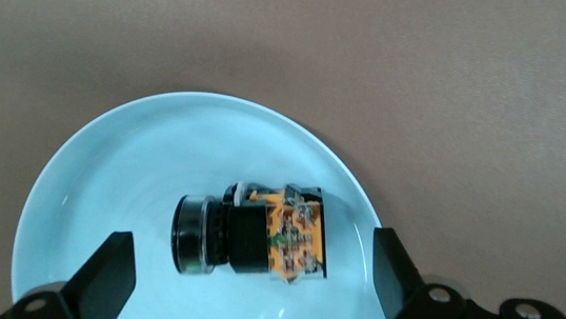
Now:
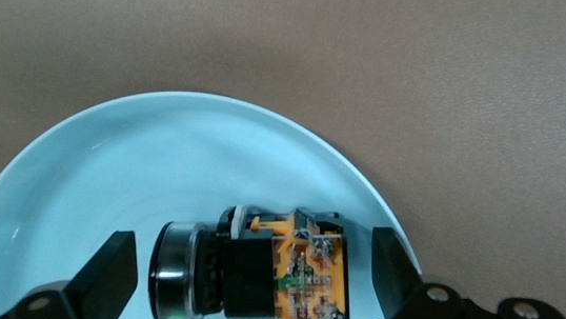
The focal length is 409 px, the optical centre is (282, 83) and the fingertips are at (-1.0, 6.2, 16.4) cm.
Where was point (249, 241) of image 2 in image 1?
[248, 208]
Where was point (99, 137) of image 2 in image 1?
[127, 128]
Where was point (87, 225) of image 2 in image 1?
[120, 198]
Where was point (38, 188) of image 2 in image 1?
[80, 169]
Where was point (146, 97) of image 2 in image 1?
[166, 96]
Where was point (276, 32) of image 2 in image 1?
[270, 41]
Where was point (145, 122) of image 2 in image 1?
[164, 116]
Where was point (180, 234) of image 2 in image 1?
[194, 204]
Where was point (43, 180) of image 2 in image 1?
[84, 162]
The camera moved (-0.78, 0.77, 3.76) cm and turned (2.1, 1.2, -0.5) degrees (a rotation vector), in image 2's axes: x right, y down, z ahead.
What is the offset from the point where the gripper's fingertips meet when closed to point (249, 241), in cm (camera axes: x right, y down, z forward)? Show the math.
Match in image 1: (248, 208)
Lens distortion: small
Corrected for the turn = (248, 208) rotated by (-2.1, -1.2, 0.5) degrees = (238, 225)
Shift in y = 225 - 241 = -16 px
Pixels from centre = 225 - 83 = 142 px
Depth = (focal length × move down - pixels from centre × move ahead) / shift = (409 × 0.77 - 142 × 3.76) / (-16) = (314.93 - 533.92) / (-16) = -218.99 / (-16) = 13.7 cm
Right of the camera = (x - centre x) × depth / focal length = (249 - 282) × 13.7 / 409 = -1.1 cm
Down from the camera = (y - centre y) × depth / focal length = (241 - 83) × 13.7 / 409 = 5.3 cm
Offset = (right, down, depth) - fingertips = (-1.1, 5.3, 13.7) - (-1.0, 6.2, 16.4) = (-0.1, -0.9, -2.7) cm
Would closing now pinch that exact spot? maybe
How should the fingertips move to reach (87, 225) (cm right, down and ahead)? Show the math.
Match in image 1: (120, 198)
Lens distortion: small
Corrected for the turn = (120, 198) rotated by (-2.1, -1.2, 0.5) degrees = (107, 214)
Shift in x = 107 - 87 = 20 px
Pixels from centre = 107 - 282 = -175 px
Depth = (focal length × move right - pixels from centre × move ahead) / shift = (409 × (-0.78) - (-175) × 3.76) / 20 = (-319.02 - (-658)) / 20 = 338.98 / 20 = 16.9 cm
Right of the camera = (x - centre x) × depth / focal length = (87 - 282) × 16.9 / 409 = -8.1 cm
Down from the camera = (y - centre y) × depth / focal length = (225 - 83) × 16.9 / 409 = 5.9 cm
Offset = (right, down, depth) - fingertips = (-8.1, 5.9, 16.9) - (-1.0, 6.2, 16.4) = (-7.1, -0.3, 0.5) cm
Would closing now pinch that exact spot? no
